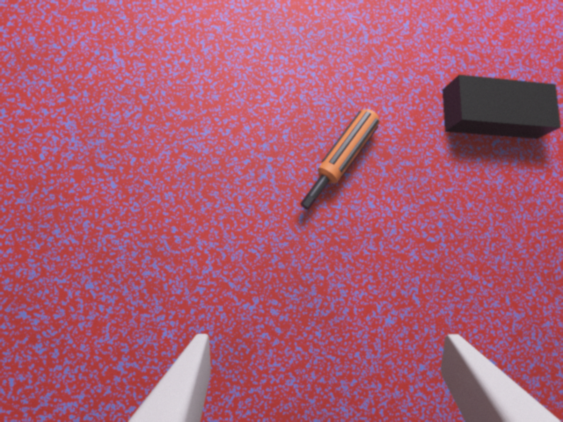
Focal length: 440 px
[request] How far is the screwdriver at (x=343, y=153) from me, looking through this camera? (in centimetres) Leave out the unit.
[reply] 36.6
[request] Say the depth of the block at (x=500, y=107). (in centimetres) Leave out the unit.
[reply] 39.0
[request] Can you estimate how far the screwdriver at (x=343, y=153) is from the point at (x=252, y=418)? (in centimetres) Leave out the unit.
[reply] 22.3
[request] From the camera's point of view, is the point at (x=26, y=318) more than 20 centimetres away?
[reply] yes
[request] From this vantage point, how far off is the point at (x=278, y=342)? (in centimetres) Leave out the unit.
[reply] 34.9
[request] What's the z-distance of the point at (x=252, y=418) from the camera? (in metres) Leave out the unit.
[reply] 0.335
